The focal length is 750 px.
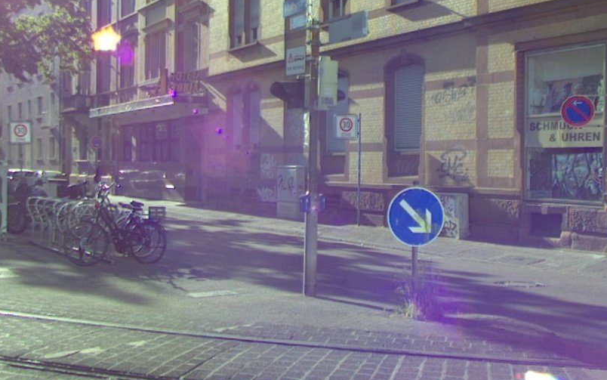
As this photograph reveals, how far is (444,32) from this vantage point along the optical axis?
18.1 meters

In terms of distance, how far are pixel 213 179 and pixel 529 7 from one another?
15.5 m

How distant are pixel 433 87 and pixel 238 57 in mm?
10101

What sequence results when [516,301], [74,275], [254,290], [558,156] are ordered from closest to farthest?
[516,301] → [254,290] → [74,275] → [558,156]

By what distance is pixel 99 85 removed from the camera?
40429 millimetres

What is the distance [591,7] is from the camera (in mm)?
14864

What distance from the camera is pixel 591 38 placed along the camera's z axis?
1494 cm

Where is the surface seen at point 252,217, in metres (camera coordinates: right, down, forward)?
(-1.70, 0.88, 24.56)

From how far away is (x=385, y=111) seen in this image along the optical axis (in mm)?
20255

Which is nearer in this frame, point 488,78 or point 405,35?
point 488,78

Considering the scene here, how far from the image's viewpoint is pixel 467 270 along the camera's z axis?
43.1 ft

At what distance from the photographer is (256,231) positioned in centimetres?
2152

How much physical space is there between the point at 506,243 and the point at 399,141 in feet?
15.5

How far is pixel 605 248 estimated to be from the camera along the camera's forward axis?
48.3 ft

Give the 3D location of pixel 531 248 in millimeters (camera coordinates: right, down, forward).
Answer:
(4698, 1148, 15820)

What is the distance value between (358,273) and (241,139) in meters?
15.2

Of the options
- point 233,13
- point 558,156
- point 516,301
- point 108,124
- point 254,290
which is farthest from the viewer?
point 108,124

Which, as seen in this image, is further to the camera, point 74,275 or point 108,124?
point 108,124

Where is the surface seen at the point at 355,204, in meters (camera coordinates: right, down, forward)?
(1.44, 0.38, 21.30)

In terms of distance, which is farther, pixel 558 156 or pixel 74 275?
pixel 558 156

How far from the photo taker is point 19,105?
57859mm

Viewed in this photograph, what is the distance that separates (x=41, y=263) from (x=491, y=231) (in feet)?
31.9

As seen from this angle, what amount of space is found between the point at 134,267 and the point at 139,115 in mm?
23660
